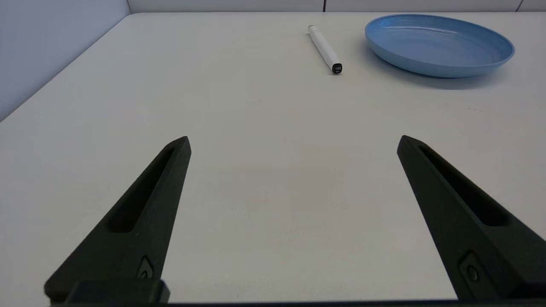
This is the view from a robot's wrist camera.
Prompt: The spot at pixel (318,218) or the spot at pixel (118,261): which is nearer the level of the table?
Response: It's the spot at pixel (318,218).

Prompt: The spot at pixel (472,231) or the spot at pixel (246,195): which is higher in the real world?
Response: The spot at pixel (472,231) is higher.

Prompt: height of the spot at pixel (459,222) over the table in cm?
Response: It's 10.5 cm up.

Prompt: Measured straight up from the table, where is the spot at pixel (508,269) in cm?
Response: It's 11.2 cm up.

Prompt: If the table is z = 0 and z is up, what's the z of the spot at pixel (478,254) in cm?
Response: It's 10.6 cm up.

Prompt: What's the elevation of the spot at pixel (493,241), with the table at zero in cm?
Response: It's 11.2 cm up.

